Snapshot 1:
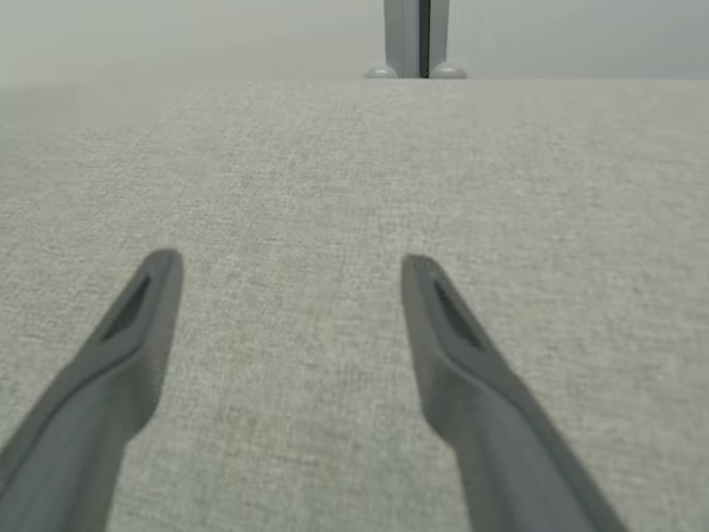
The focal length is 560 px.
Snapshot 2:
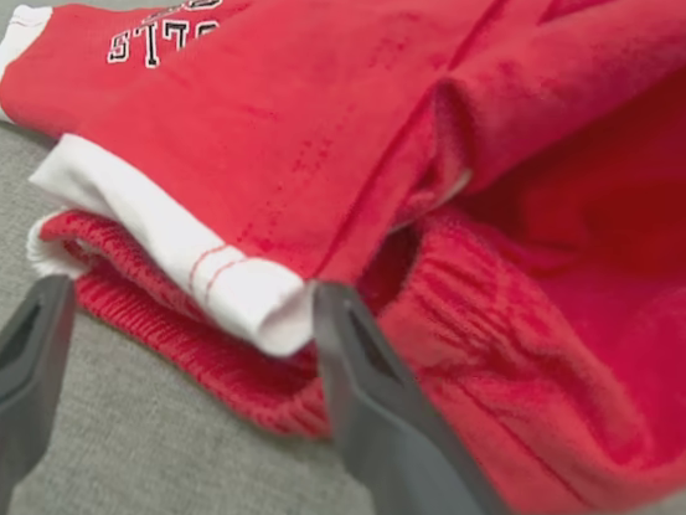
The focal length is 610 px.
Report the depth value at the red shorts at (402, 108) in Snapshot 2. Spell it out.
one hundred ten millimetres
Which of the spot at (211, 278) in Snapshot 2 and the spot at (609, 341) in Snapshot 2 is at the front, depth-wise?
the spot at (211, 278) in Snapshot 2
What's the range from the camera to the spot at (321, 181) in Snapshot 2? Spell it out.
one hundred ten millimetres
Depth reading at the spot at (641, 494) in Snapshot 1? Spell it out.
one hundred thirty-two millimetres
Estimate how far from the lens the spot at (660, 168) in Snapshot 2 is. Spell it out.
one hundred fourteen millimetres
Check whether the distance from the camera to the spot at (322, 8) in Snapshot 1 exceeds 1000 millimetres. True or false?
false
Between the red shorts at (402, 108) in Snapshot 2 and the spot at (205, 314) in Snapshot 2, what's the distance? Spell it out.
fifty-two millimetres
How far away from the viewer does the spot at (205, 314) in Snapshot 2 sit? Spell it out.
one hundred fourteen millimetres
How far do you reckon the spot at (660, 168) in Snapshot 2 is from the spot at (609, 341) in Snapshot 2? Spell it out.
thirty-three millimetres
